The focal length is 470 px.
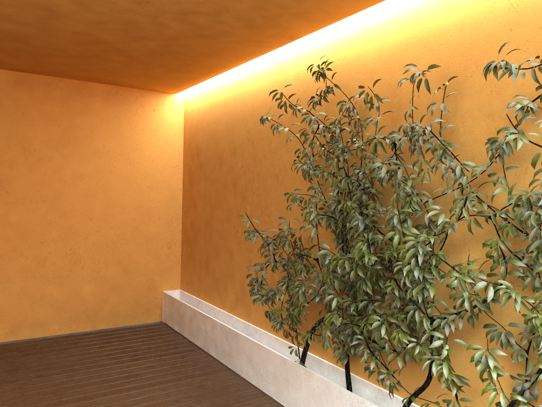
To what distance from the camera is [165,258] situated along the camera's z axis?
20.3 ft

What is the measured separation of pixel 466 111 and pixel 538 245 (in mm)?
936

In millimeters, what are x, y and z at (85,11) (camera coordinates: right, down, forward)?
(-1345, -1387, 3402)

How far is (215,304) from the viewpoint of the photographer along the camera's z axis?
542 centimetres

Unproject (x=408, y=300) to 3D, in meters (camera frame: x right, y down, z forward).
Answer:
(0.79, 0.56, 2.70)

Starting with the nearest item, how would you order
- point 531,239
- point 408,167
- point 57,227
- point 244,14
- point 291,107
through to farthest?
point 531,239 < point 408,167 < point 244,14 < point 291,107 < point 57,227

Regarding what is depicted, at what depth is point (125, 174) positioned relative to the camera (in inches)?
232

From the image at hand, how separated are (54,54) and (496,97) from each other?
394 centimetres

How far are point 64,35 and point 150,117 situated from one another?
213cm

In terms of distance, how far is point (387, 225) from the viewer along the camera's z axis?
8.62ft

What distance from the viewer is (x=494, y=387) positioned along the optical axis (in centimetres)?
223

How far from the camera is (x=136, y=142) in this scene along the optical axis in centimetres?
594

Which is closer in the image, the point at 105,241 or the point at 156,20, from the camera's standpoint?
the point at 156,20

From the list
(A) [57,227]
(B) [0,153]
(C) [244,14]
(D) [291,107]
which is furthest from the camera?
(A) [57,227]

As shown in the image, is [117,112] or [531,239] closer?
[531,239]

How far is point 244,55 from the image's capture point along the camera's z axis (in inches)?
173

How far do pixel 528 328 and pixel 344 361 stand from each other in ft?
4.63

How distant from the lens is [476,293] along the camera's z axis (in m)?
2.45

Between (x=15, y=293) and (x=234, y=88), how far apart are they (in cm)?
336

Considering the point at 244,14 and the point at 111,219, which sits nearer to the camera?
the point at 244,14

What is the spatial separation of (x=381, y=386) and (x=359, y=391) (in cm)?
23

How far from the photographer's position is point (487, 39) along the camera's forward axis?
8.53 feet

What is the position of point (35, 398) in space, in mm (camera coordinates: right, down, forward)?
(-1917, 1582, 3817)
